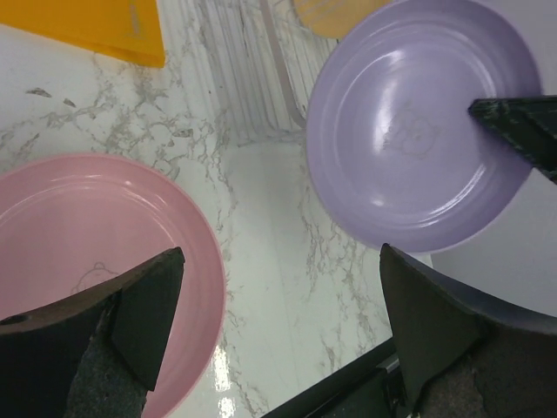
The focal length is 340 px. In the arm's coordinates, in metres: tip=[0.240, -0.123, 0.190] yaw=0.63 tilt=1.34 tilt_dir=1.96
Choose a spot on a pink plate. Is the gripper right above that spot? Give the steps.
Pink plate: at (83, 217)
Spot straight below the gripper: (115, 291)
Offset right in the image ≈ -0.035 m
Offset up in the image ≈ 0.053 m
Image right, in the arm's axes = (cos(yaw), sin(yaw)) = (cos(0.63), sin(0.63)) = (0.808, 0.589)
Image up, in the arm's axes = (-sin(yaw), cos(yaw)) = (-0.589, 0.808)
Move = offset right · image right + offset up · image up = -0.035 · (0.808, 0.589) + 0.053 · (-0.589, 0.808) = (-0.059, 0.022) m
Goal = tip + move = (0.240, -0.123) + (-0.059, 0.022) = (0.181, -0.101) m
Distance to move = √((-0.059)² + 0.022²) = 0.063 m
Lined up (within 0.02 m)? 0.063 ≥ 0.02, so no
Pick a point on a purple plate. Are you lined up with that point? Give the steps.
Purple plate: at (411, 176)
Spot straight below the gripper: (115, 291)
Offset right in the image ≈ 0.164 m
Offset up in the image ≈ 0.096 m
Image right, in the arm's axes = (cos(yaw), sin(yaw)) = (cos(0.63), sin(0.63)) = (0.808, 0.589)
Image up, in the arm's axes = (-sin(yaw), cos(yaw)) = (-0.589, 0.808)
Move = offset right · image right + offset up · image up = 0.164 · (0.808, 0.589) + 0.096 · (-0.589, 0.808) = (0.076, 0.174) m
Goal = tip + move = (0.240, -0.123) + (0.076, 0.174) = (0.316, 0.051) m
Distance to move = √(0.076² + 0.174²) = 0.190 m
Lined up (within 0.02 m)? 0.190 ≥ 0.02, so no
